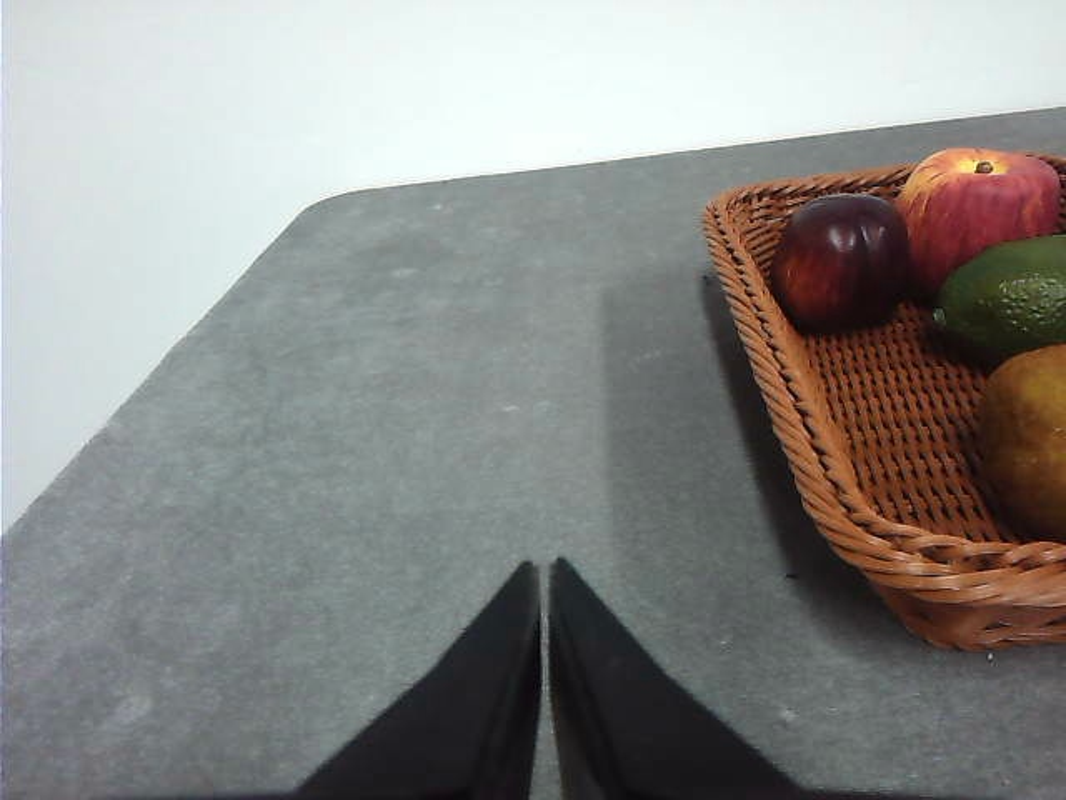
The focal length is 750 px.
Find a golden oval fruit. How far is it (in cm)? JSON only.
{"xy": [1025, 439], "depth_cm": 23.6}
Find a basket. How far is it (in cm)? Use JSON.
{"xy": [798, 402], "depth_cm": 25.2}
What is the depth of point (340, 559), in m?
0.30
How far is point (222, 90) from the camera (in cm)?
67.7
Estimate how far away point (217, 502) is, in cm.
34.2
